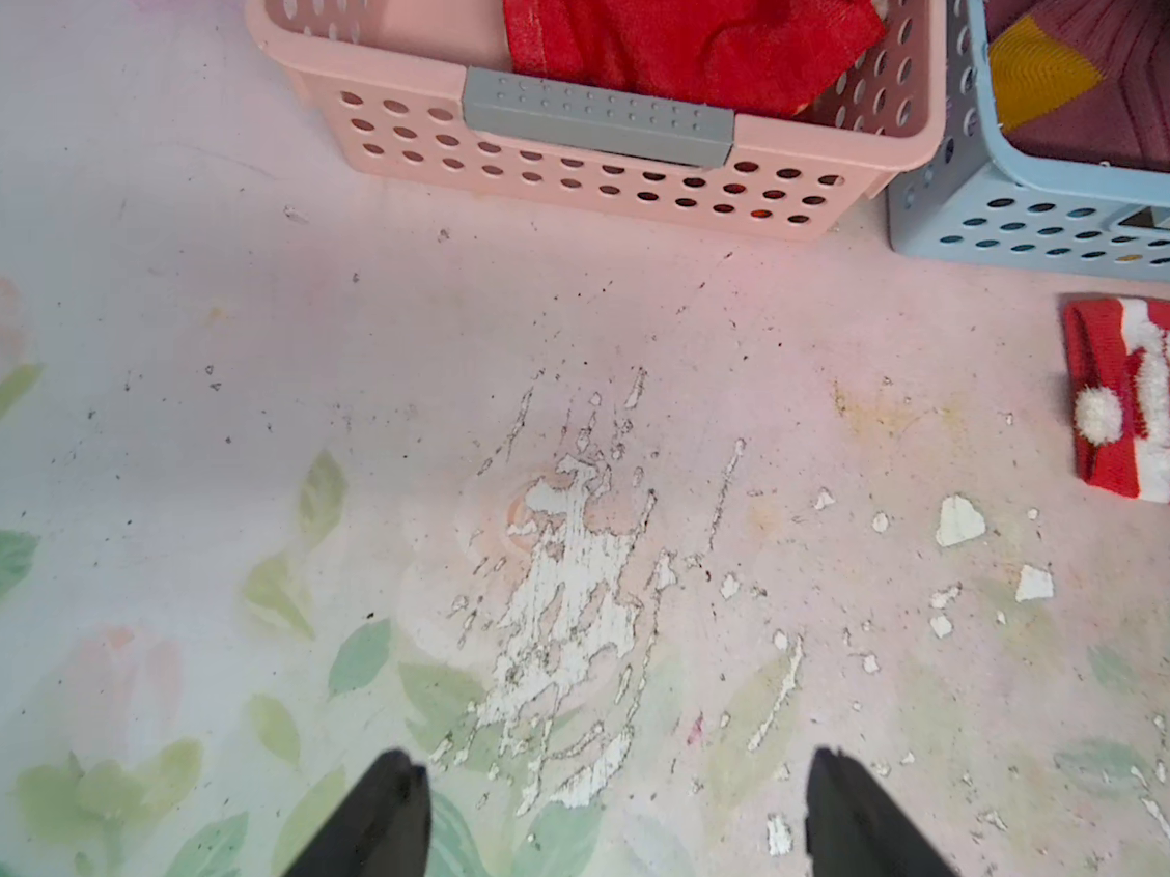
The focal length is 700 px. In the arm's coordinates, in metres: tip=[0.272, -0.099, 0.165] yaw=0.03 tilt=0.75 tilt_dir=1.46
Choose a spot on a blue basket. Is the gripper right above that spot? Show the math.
Blue basket: at (1048, 224)
Going straight down, the gripper lands at: (564, 641)
Error right in the image ≈ 0.172 m
Error up in the image ≈ 0.137 m
Image right, in the arm's axes = (cos(yaw), sin(yaw)) = (cos(0.03), sin(0.03)) = (1.000, 0.030)
Image up, in the arm's axes = (-sin(yaw), cos(yaw)) = (-0.030, 1.000)
Move = error right × image right + error up × image up = 0.172 × (1.000, 0.030) + 0.137 × (-0.030, 1.000) = (0.168, 0.142) m
New position = tip + move = (0.272, -0.099) + (0.168, 0.142) = (0.440, 0.043) m
Length of the move = √(0.168² + 0.142²) = 0.220 m
Lined up (within 0.02 m)? 0.220 ≥ 0.02, so no
